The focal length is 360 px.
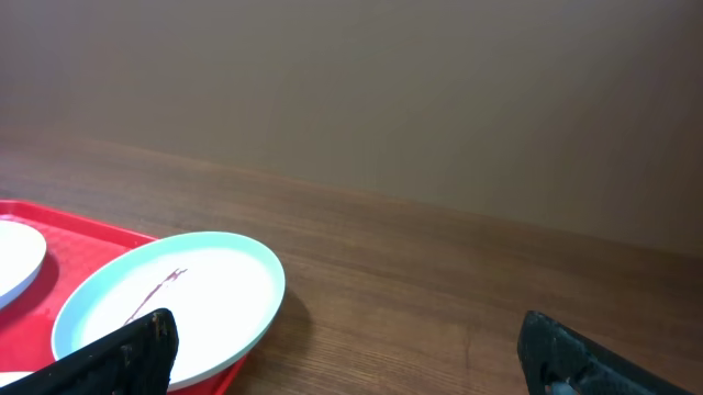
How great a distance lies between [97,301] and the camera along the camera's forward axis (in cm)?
31.6

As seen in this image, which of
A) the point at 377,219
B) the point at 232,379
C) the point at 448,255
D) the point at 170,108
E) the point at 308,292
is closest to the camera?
the point at 232,379

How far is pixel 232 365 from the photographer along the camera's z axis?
0.902ft

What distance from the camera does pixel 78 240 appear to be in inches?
15.97

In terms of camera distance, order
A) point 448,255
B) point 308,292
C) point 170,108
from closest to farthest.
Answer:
point 308,292 → point 448,255 → point 170,108

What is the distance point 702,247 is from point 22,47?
1.231 metres

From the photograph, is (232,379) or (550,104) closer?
(232,379)

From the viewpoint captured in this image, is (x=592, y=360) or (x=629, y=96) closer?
(x=592, y=360)

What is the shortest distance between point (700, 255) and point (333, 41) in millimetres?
679

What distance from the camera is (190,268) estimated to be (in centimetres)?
37.0

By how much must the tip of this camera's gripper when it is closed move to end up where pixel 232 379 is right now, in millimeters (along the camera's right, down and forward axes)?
(-88, 104, 173)

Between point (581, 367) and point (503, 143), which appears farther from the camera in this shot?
point (503, 143)

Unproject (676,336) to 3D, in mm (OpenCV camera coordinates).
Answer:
(364, 156, 393)

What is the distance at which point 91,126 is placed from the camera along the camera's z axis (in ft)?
2.304

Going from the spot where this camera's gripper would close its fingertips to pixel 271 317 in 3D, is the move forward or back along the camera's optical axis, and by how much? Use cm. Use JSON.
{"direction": "forward", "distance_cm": 19.5}

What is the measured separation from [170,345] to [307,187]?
1.781 ft

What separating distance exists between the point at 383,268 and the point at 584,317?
0.767 feet

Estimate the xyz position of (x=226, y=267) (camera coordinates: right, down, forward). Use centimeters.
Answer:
(-12.8, 7.5, 37.5)

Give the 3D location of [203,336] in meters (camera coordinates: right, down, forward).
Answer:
(-0.122, 0.119, 0.300)

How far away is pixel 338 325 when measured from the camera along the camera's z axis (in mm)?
345

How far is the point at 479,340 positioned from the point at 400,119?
1.166 feet

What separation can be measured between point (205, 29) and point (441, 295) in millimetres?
542

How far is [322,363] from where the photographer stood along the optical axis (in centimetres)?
30.2

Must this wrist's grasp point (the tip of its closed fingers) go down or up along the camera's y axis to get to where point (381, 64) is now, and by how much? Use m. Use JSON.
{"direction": "up", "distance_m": 0.238}

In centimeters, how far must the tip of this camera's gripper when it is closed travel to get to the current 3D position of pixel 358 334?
26.2

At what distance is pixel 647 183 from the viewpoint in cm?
54.3

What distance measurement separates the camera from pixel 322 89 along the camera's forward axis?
0.584m
